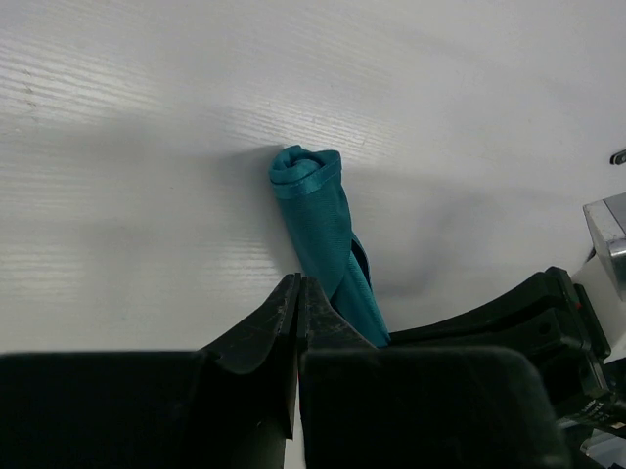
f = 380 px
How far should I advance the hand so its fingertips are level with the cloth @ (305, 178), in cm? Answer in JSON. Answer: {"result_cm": 8.6}
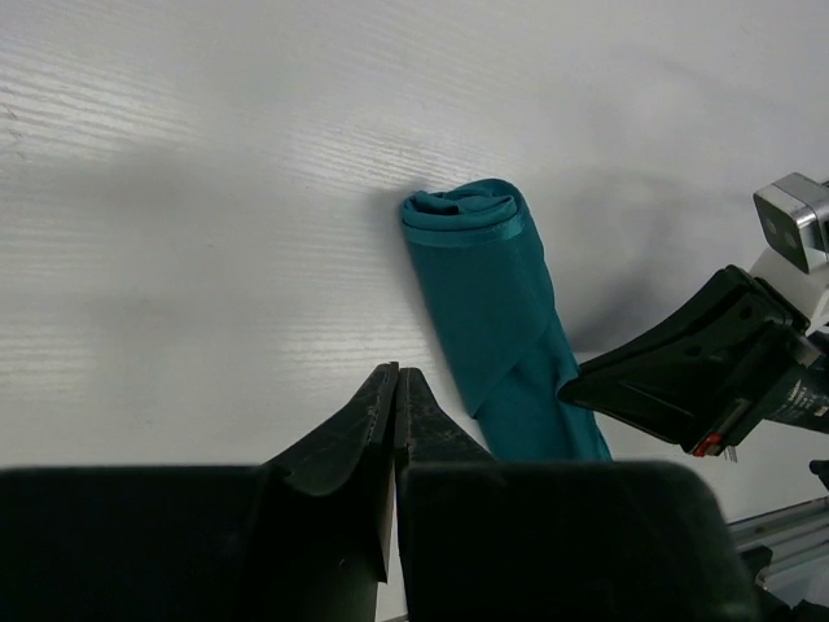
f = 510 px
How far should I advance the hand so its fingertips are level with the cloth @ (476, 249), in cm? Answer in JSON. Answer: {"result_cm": 11.4}
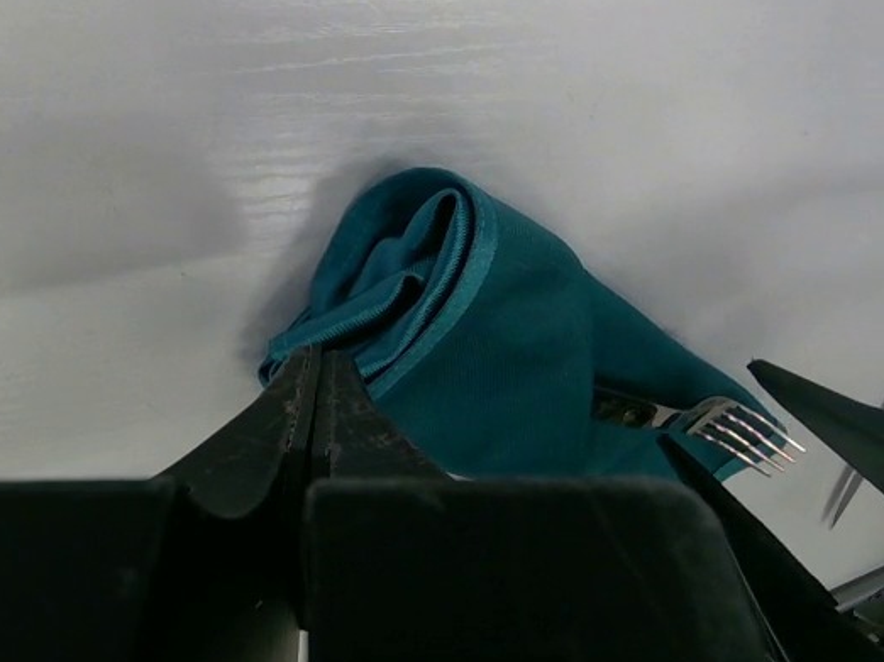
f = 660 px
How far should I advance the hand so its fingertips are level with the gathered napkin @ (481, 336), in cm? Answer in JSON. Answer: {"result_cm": 3.5}
